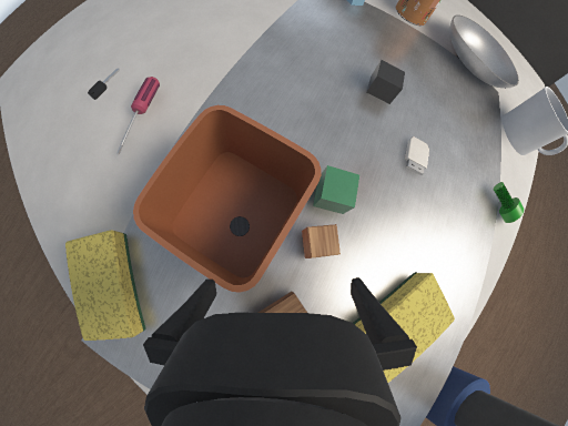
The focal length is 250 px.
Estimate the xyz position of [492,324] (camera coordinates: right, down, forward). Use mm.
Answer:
(1196, 641, 1019)

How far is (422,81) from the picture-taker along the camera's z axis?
12.02 inches

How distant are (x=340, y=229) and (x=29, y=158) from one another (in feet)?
1.36

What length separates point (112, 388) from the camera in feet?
2.50

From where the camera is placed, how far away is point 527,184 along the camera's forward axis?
0.30 m

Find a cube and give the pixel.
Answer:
[321, 241]

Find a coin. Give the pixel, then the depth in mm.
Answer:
(239, 225), 231 mm

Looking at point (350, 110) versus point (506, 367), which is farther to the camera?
point (506, 367)

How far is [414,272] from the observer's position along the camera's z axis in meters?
0.24

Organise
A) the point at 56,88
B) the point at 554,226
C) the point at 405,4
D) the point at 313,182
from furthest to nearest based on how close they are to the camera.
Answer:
1. the point at 554,226
2. the point at 405,4
3. the point at 56,88
4. the point at 313,182

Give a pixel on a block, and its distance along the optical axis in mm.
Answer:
(336, 190), 220 mm

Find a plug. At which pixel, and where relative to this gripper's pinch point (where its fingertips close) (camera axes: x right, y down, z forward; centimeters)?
(417, 155), offset (15.8, -10.8, 13.2)

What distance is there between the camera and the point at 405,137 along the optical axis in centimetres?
27.9

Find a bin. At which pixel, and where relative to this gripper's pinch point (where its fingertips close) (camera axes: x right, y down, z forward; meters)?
(225,189), offset (-0.055, -0.064, 0.104)

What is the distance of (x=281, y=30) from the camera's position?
0.961ft

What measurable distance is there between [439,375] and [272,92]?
1.301ft

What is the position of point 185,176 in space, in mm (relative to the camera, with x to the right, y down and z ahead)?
(-82, -30, 201)

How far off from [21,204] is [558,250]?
3.74m

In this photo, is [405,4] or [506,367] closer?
[405,4]

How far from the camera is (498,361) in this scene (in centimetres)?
98.0

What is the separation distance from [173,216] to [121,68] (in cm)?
23.5

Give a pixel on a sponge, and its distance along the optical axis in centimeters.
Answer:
(417, 312), 20.5 centimeters

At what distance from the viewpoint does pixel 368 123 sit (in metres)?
0.28
